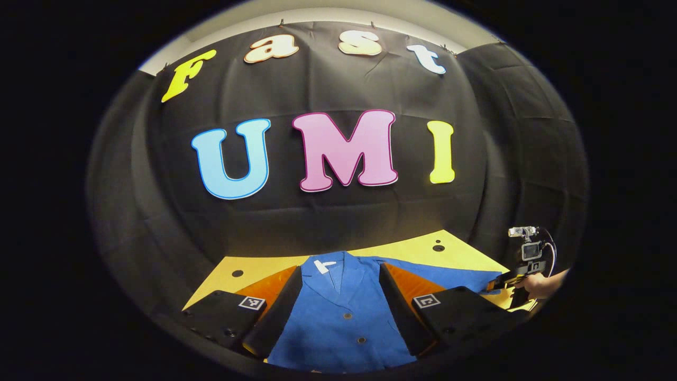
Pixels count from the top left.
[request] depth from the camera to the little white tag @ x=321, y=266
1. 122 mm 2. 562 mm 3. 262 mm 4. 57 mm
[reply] 2
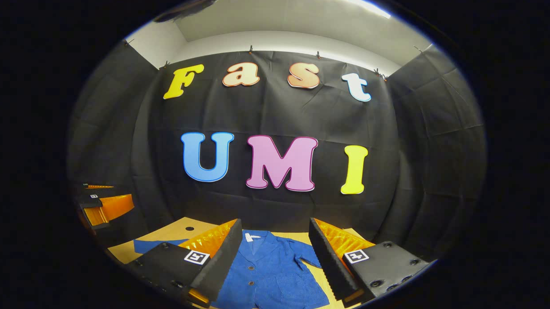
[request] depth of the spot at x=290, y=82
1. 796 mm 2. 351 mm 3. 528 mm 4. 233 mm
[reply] 1
